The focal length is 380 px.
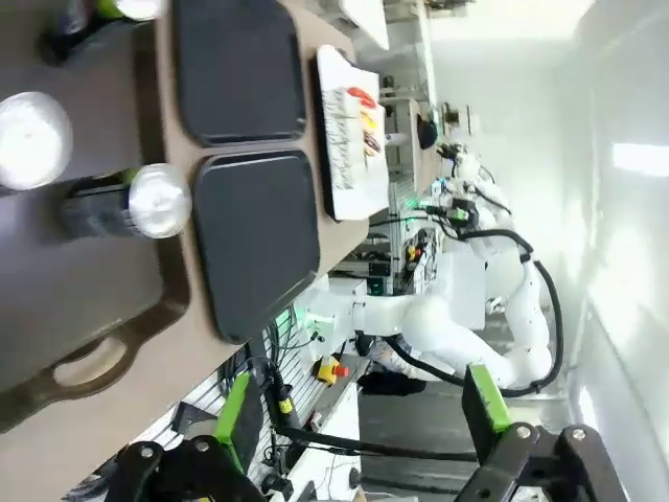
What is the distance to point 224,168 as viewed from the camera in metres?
0.484

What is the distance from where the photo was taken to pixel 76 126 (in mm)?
262

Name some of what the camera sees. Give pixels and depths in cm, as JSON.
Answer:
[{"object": "drinks", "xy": [158, 200], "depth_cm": 23.4}]

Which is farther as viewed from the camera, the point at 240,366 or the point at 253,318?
the point at 240,366

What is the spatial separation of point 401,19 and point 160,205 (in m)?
3.855

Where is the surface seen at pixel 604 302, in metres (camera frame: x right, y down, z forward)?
(2.586, 0.321, 3.090)

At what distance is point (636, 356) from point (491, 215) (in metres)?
2.763

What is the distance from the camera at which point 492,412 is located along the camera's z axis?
98mm

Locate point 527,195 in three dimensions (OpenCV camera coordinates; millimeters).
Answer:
(2003, -812, 3696)

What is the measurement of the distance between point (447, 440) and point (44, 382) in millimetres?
3792

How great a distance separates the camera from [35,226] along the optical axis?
235mm

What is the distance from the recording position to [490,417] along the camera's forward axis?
0.315 feet

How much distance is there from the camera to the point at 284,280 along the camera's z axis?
0.672 metres

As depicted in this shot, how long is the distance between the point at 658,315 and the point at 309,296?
2867 millimetres

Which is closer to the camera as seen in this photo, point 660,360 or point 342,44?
point 342,44

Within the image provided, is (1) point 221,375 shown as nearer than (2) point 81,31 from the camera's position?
No

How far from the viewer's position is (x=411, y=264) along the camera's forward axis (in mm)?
2996

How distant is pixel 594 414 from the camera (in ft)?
9.976
